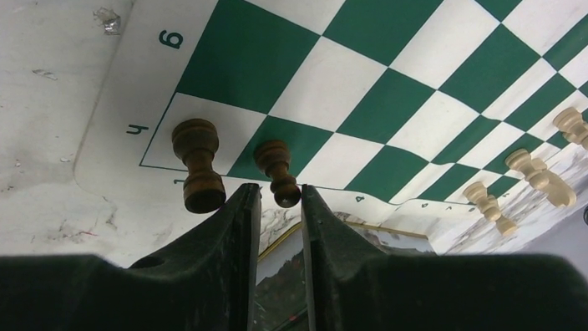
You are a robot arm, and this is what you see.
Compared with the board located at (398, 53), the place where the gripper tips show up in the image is lower.
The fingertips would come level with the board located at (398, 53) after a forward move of 3.4 centimetres.
